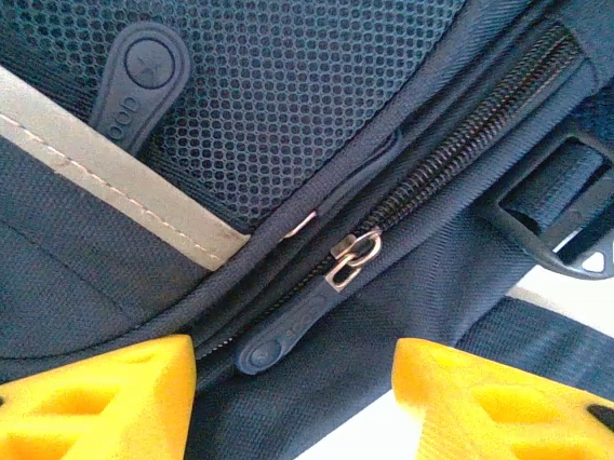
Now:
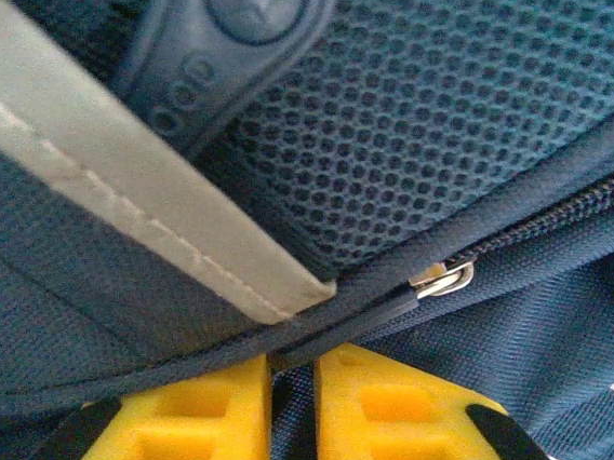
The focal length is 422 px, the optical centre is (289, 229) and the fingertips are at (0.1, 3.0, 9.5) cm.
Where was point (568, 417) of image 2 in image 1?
[482, 325]
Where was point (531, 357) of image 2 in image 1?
[444, 290]
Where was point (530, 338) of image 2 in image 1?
[440, 277]
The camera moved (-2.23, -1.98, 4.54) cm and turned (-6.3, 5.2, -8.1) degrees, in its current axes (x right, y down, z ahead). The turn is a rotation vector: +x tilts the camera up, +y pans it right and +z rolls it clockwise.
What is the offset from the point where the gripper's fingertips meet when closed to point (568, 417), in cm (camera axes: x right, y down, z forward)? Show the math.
In image 1: (482, 325)
Lens distortion: small
Corrected for the turn = (482, 325) rotated by (6.3, -5.2, 8.1) degrees = (423, 297)
Disparity in x = 423 − 568 = -145 px
Pixels from centre = 423 − 289 = 134 px
Depth = (focal length × move right − pixels from centre × move ahead) / disparity = (422 × (-2.23) − 134 × 4.54) / (-145) = (-941.06 − 608.36) / (-145) = -1549.42 / (-145) = 10.7 cm
Right of the camera = (x − centre x) × depth / focal length = (568 − 289) × 10.7 / 422 = 7.1 cm
Down from the camera = (y − centre y) × depth / focal length = (417 − 229) × 10.7 / 422 = 4.8 cm
Offset = (right, down, depth) − fingertips = (7.1, 4.8, 10.7) − (0.1, 3.0, 9.5) = (7.0, 1.8, 1.2) cm
Would closing now pinch that exact spot? no
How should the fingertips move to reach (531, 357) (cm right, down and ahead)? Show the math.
In image 1: (444, 290)
Lens distortion: small
Corrected for the turn = (444, 290) rotated by (6.3, -5.2, 8.1) degrees = (394, 260)
Disparity in x = 394 − 531 = -137 px
Pixels from centre = 394 − 289 = 105 px
Depth = (focal length × move right − pixels from centre × move ahead) / disparity = (422 × (-2.23) − 105 × 4.54) / (-137) = (-941.06 − 476.7) / (-137) = -1417.76 / (-137) = 10.3 cm
Right of the camera = (x − centre x) × depth / focal length = (531 − 289) × 10.3 / 422 = 5.9 cm
Down from the camera = (y − centre y) × depth / focal length = (357 − 229) × 10.3 / 422 = 3.1 cm
Offset = (right, down, depth) − fingertips = (5.9, 3.1, 10.3) − (0.1, 3.0, 9.5) = (5.8, 0.1, 0.8) cm
Would closing now pinch that exact spot? no
